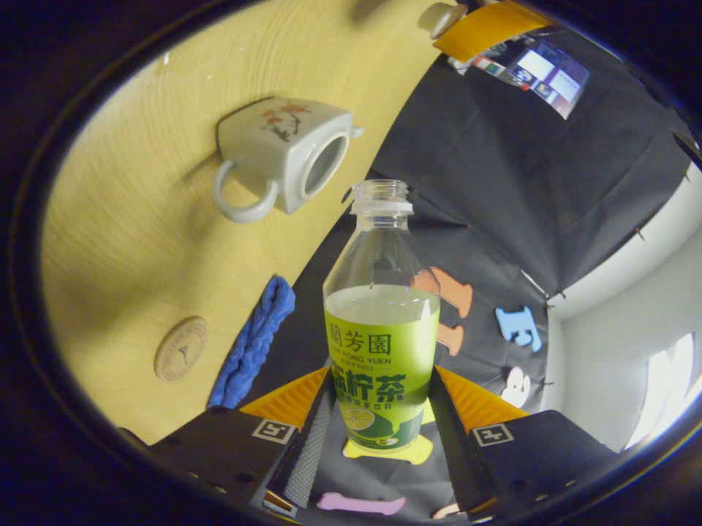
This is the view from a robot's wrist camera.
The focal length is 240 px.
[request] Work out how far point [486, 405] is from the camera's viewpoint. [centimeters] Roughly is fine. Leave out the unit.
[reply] 7
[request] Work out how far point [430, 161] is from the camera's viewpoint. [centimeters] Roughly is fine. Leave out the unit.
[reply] 69
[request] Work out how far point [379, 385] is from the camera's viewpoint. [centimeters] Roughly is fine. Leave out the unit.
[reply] 10
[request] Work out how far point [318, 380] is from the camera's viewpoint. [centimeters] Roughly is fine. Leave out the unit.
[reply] 11
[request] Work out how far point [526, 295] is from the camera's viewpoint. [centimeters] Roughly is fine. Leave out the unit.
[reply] 106
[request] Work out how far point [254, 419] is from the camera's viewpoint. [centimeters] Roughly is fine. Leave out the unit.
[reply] 7
